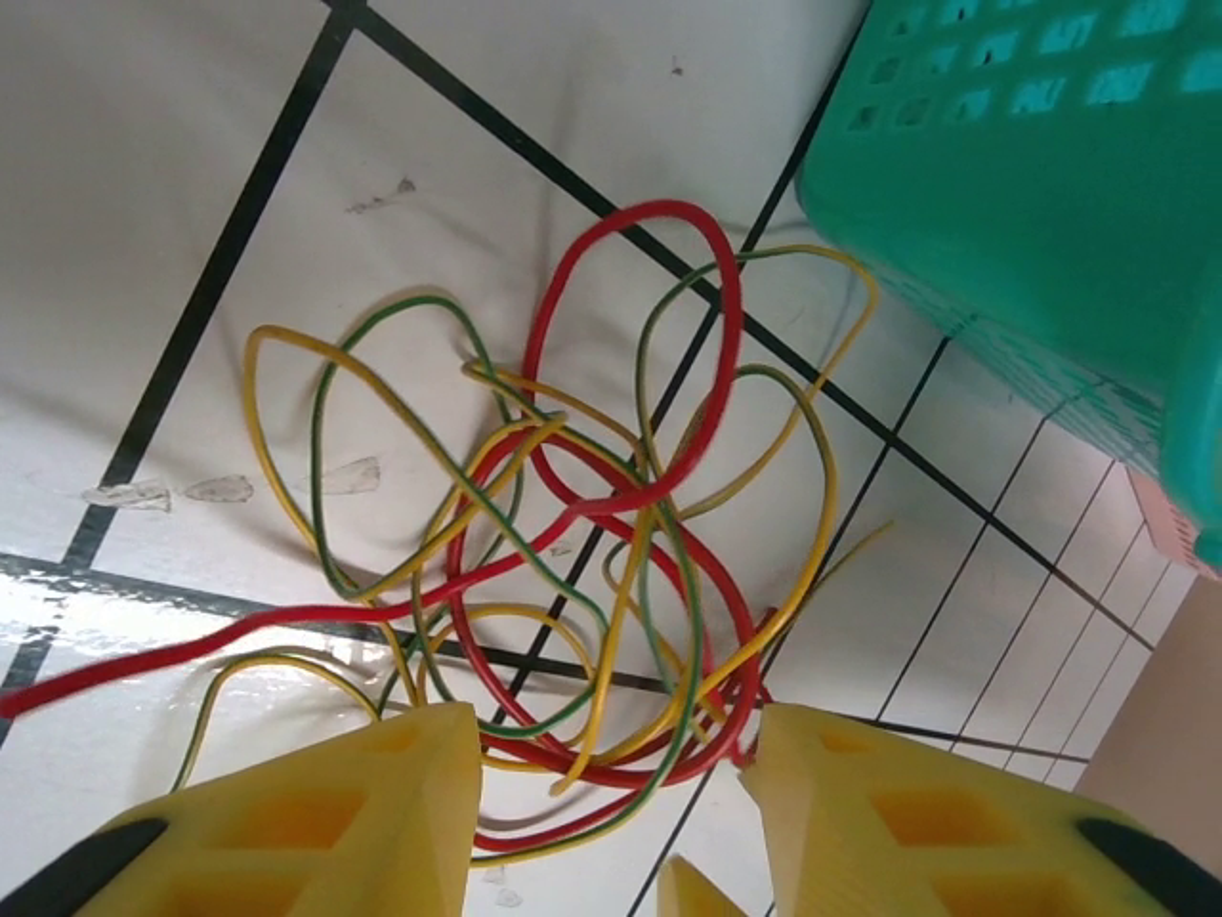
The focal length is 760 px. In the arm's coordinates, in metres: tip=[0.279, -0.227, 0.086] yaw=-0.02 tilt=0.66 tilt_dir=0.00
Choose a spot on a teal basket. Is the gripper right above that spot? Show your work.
Teal basket: at (1016, 153)
Where the gripper would land: (381, 506)
Offset right in the picture: about 0.094 m
Offset up in the picture: about 0.064 m
Picture right, in the arm's axes = (cos(yaw), sin(yaw)) = (cos(-0.02), sin(-0.02)) = (1.000, -0.020)
Picture up, in the arm's axes = (-sin(yaw), cos(yaw)) = (0.020, 1.000)
Move = offset right * picture right + offset up * picture up = 0.094 * (1.000, -0.020) + 0.064 * (0.020, 1.000) = (0.095, 0.062) m
Goal = tip + move = (0.279, -0.227) + (0.095, 0.062) = (0.374, -0.165) m
Distance to move = sqrt(0.095^2 + 0.062^2) = 0.113 m
Lined up (within 0.02 m)? 0.113 >= 0.02, so no
